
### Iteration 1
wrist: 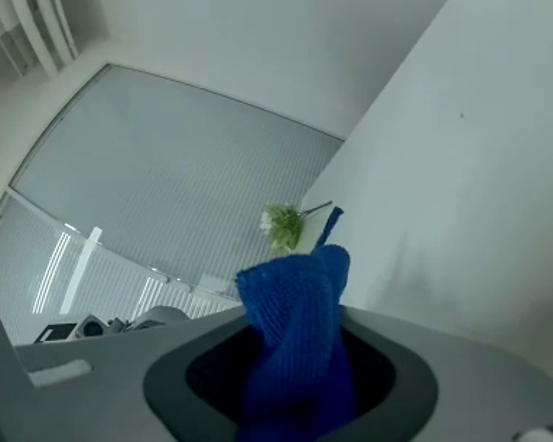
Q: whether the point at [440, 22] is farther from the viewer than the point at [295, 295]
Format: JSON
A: {"result": true}

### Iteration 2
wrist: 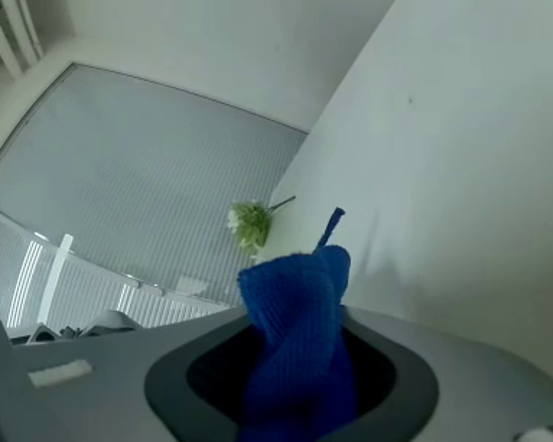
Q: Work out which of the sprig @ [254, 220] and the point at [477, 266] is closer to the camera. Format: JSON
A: {"result": "point at [477, 266]"}
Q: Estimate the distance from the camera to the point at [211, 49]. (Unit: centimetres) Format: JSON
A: {"result_cm": 102.7}
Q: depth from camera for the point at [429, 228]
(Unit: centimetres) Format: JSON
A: {"result_cm": 10.4}
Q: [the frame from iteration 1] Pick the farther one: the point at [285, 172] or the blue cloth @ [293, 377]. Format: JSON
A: {"result": "point at [285, 172]"}
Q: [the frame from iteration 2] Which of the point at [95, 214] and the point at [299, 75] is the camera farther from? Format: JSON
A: {"result": "point at [299, 75]"}
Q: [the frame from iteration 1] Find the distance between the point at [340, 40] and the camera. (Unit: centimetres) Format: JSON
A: {"result_cm": 86.9}
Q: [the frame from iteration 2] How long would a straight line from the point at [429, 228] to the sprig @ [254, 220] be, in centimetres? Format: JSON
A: {"result_cm": 54.0}
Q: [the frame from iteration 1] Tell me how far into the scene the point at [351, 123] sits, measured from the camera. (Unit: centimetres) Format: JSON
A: {"result_cm": 125.3}
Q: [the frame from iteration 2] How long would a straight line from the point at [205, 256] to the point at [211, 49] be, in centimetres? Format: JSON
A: {"result_cm": 113.3}
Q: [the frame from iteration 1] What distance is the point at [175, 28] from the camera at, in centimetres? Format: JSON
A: {"result_cm": 103.8}
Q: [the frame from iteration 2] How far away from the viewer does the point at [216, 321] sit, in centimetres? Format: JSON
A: {"result_cm": 8.5}
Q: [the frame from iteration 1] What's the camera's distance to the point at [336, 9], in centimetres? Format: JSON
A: {"result_cm": 74.1}
